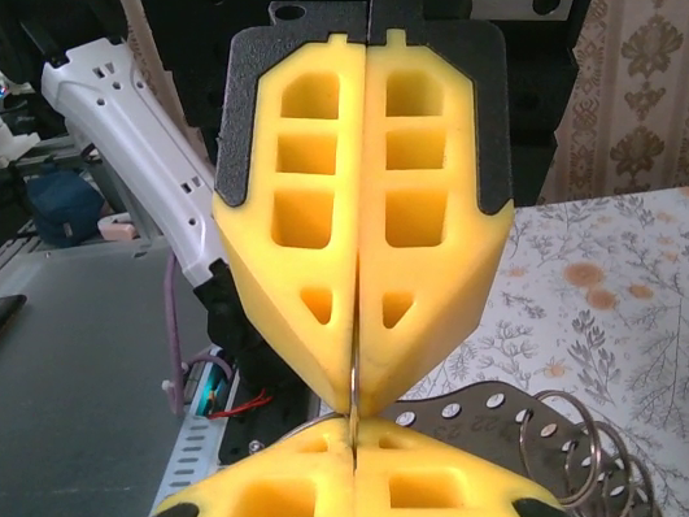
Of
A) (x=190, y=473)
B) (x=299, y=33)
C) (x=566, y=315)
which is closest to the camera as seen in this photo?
(x=299, y=33)

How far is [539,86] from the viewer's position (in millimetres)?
128

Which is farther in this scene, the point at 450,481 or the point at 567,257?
the point at 567,257

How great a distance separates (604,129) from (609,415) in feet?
1.36

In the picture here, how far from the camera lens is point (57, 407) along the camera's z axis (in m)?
0.52

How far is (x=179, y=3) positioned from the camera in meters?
0.11

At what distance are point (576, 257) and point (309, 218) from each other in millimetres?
534

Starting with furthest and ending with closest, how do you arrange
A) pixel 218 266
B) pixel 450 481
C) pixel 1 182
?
pixel 1 182 > pixel 218 266 > pixel 450 481

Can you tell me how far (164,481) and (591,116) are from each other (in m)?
0.64

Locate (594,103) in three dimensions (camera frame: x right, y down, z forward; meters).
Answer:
(0.321, -0.199, 0.639)

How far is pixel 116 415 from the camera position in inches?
19.70

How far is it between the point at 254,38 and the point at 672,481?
404 millimetres

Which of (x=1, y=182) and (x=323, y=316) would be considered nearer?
(x=323, y=316)

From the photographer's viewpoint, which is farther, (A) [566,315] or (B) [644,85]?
(B) [644,85]

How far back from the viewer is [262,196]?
0.280 feet

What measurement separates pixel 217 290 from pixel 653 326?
0.39m

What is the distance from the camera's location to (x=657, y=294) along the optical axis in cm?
48.8

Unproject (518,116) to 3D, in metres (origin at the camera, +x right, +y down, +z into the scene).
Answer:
(0.047, -0.038, 0.135)

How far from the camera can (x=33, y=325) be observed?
2.126 feet

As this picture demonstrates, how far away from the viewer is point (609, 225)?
58.7cm

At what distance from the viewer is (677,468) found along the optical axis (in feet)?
1.17

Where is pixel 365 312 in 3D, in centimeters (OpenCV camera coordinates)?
(0.3, 0.8, 8.0)

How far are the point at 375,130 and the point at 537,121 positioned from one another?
67 millimetres
